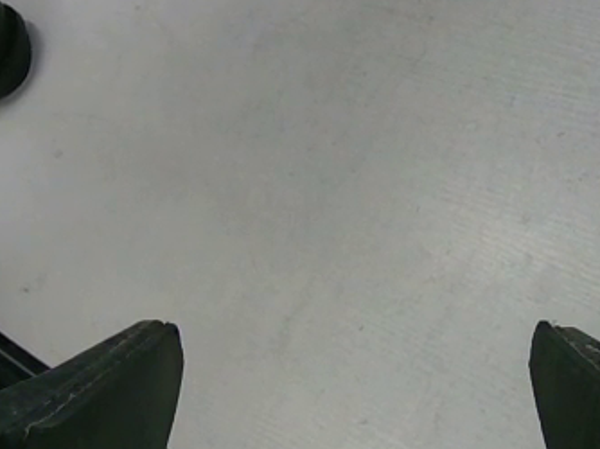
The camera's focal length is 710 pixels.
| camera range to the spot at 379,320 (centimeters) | 40.6 |
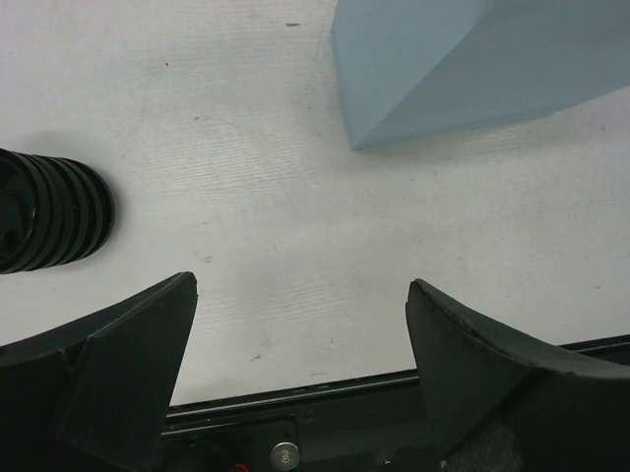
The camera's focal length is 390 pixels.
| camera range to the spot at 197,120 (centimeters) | 35.3 |
